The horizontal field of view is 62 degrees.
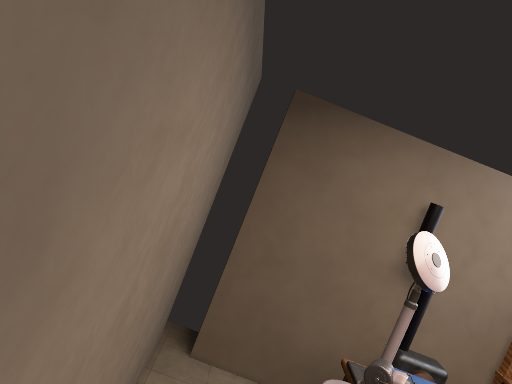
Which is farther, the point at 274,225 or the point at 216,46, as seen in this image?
the point at 274,225

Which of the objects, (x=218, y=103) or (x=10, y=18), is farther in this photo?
(x=218, y=103)

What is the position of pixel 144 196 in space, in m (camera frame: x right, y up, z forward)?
(-0.251, -0.010, 0.952)

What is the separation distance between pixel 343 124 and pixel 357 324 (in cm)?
170.2

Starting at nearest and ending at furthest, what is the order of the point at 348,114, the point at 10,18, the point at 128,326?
the point at 10,18 < the point at 128,326 < the point at 348,114

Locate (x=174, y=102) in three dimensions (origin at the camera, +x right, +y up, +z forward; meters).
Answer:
(-0.171, 0.188, 0.887)

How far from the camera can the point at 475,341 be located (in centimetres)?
362.7

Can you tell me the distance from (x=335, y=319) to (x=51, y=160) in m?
3.476

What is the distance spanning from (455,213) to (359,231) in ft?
2.660

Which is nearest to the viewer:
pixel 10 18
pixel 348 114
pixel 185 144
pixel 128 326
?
pixel 10 18

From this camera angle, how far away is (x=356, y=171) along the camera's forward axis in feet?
11.462

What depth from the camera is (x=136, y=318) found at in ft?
5.377

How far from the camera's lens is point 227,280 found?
11.766 ft

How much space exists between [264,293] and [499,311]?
6.592ft

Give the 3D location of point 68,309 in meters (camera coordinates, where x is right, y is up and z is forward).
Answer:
(-0.318, -0.200, 0.717)

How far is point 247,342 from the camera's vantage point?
3.637 meters

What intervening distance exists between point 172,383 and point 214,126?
232.3 centimetres

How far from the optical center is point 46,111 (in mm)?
401

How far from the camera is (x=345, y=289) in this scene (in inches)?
141.29

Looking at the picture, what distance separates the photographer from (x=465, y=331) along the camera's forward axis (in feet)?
11.873

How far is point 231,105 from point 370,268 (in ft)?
7.083

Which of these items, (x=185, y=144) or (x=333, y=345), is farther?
(x=333, y=345)

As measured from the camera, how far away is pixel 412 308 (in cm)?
185.6
